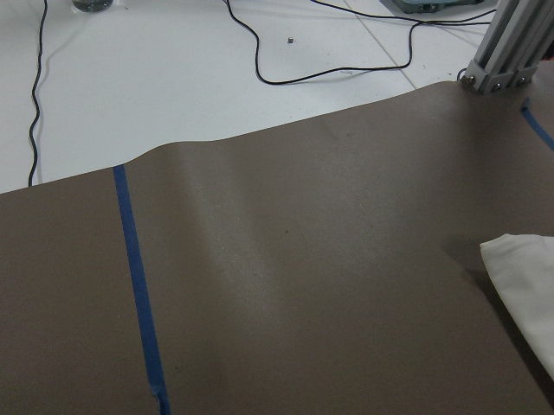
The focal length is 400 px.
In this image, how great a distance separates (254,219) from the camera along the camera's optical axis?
33.5cm

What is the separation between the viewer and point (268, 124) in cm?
54.7

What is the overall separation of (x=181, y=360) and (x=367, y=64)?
0.518 metres

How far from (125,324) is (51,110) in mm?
402

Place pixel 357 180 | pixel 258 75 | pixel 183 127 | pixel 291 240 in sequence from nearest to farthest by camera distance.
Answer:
pixel 291 240 → pixel 357 180 → pixel 183 127 → pixel 258 75

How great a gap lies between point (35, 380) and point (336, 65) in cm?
54.8

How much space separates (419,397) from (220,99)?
0.451 meters

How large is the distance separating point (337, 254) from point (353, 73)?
383 millimetres

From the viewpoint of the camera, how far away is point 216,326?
0.285 meters

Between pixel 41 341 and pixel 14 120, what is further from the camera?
pixel 14 120

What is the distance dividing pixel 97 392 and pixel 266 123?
38.6 centimetres

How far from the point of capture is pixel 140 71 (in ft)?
1.975

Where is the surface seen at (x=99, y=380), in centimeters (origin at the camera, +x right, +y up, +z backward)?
(-11.7, -11.3, -26.4)

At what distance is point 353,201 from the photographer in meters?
0.347

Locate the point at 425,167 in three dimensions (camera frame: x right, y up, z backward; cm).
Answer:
(13.6, 3.9, -36.9)

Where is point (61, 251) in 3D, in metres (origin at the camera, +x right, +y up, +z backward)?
(-0.170, -0.032, -0.316)

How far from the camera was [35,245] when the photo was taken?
31.8 cm

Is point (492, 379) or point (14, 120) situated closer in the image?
point (492, 379)

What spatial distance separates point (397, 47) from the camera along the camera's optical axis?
2.113 ft

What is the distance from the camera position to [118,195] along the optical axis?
34.6cm

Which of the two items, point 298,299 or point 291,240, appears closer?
point 298,299

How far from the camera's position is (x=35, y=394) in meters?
0.259

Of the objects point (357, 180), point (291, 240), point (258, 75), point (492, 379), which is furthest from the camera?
point (258, 75)
